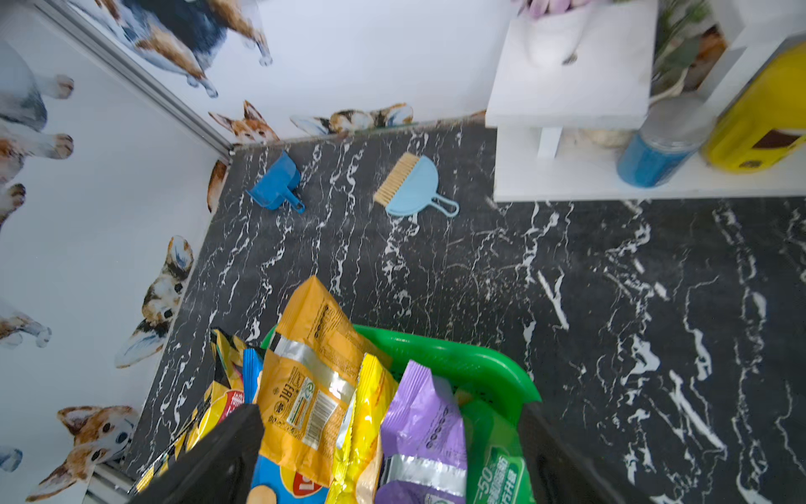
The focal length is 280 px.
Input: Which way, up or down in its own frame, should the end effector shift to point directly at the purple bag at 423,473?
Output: down
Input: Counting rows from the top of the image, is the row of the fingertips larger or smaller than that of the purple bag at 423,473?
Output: smaller
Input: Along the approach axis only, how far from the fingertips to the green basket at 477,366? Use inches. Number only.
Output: 7.0
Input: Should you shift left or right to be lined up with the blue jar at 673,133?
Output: right
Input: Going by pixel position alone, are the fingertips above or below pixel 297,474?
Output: above
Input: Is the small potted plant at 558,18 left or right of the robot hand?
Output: right
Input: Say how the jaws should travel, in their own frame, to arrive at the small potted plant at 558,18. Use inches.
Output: 6.1 right, 6.1 up, 10.6 forward
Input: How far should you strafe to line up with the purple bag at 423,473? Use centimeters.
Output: 2.4 right
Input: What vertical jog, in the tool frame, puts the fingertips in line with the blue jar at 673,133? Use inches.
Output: 2.4 up
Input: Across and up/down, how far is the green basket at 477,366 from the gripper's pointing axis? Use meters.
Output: 0.098 right, 0.167 down
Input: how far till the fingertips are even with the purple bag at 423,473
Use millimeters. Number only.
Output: 62
